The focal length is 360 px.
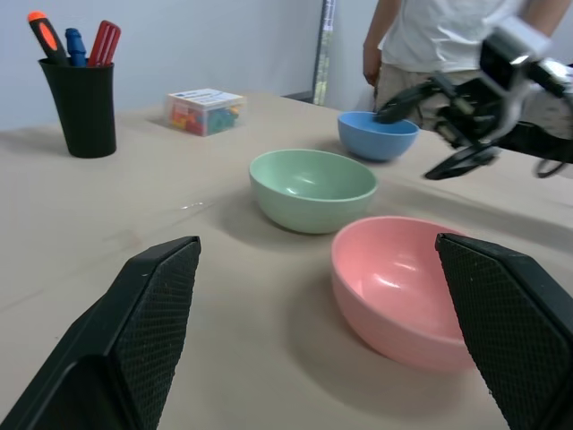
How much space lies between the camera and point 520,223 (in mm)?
417

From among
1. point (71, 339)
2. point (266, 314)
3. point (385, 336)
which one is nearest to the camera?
point (71, 339)

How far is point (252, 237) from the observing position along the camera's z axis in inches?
13.52

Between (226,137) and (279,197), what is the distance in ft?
1.05

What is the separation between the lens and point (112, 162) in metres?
0.47

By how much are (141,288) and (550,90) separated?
37.1 centimetres

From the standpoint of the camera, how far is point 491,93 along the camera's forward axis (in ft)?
1.09

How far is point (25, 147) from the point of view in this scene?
491 mm

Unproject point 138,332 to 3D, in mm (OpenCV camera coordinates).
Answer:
(-27, 21, 63)

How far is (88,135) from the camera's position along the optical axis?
1.516ft

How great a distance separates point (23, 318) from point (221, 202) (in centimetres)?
21.5

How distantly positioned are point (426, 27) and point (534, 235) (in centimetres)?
80.7

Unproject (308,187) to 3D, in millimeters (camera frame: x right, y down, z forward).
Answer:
(26, -36, 426)

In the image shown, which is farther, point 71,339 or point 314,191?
point 314,191

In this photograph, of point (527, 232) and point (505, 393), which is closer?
point (505, 393)

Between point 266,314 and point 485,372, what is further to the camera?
point 266,314

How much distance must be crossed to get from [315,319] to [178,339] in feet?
0.59

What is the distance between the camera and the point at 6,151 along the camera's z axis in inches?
18.48

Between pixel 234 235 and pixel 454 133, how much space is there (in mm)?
250

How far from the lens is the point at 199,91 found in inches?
26.00

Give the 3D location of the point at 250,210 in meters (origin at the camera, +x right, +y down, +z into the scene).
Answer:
(-0.040, -0.007, 0.388)

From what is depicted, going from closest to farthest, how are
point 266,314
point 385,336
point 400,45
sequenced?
point 385,336, point 266,314, point 400,45

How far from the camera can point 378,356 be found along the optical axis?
0.753 ft
